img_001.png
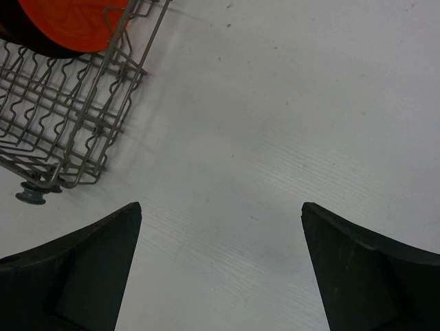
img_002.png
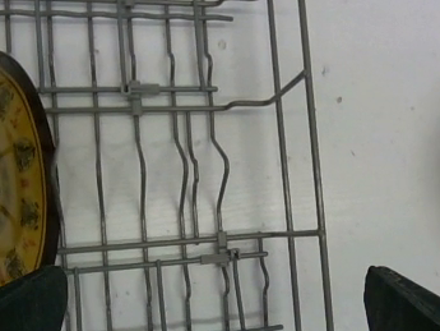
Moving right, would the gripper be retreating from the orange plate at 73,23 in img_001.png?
yes

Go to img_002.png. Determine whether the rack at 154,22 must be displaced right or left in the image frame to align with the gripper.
right

